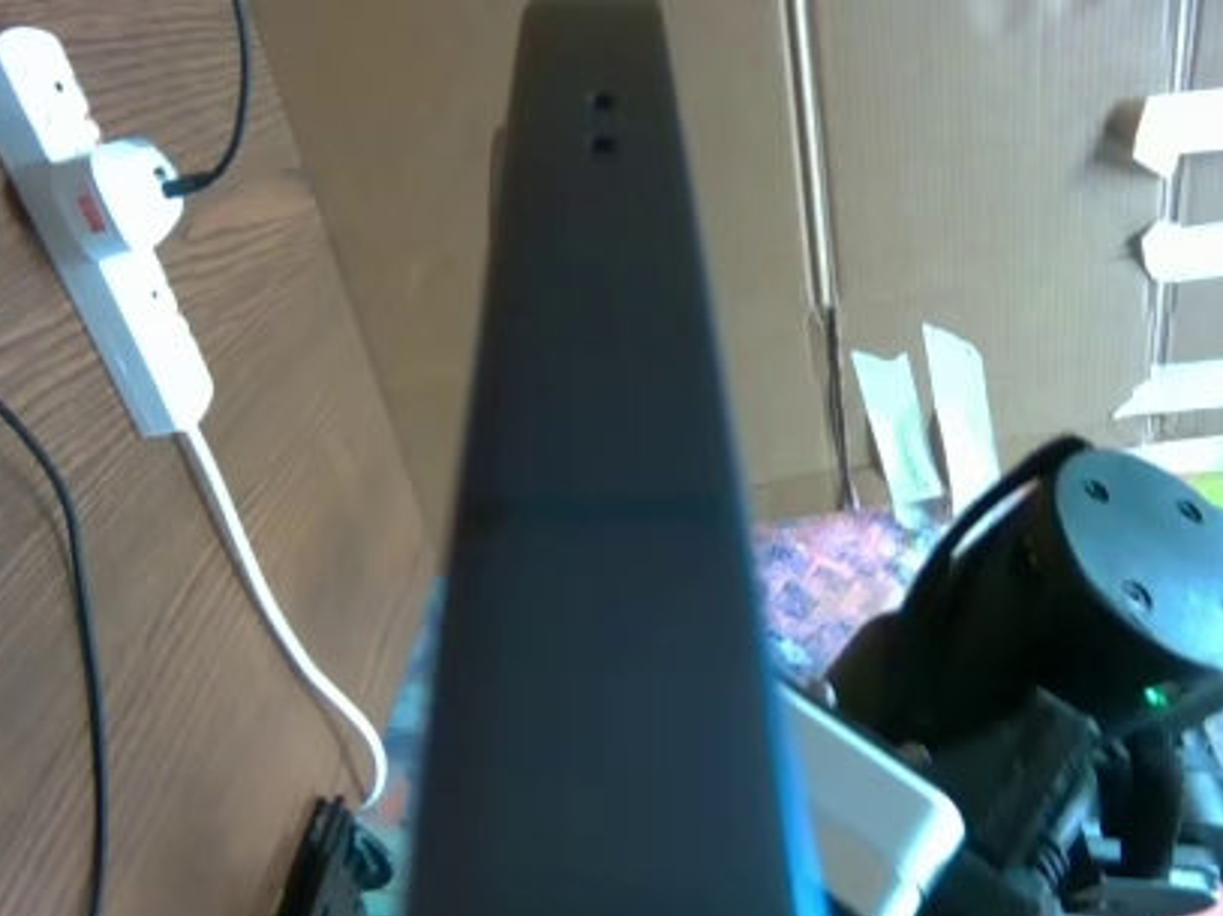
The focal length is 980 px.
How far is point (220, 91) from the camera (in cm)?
71.6
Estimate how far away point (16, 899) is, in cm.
40.2
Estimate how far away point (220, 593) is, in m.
0.604
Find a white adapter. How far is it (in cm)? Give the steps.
Pixel: (85, 181)
Endpoints: (50, 250), (162, 193)
Size in pixels = sqrt((162 - 50)^2 + (250 - 193)^2) = 126 px
Physical size: about 6.3 cm
Depth = focal length * physical size / size in pixels = 980 * 6.3 / 126 = 49.0 cm
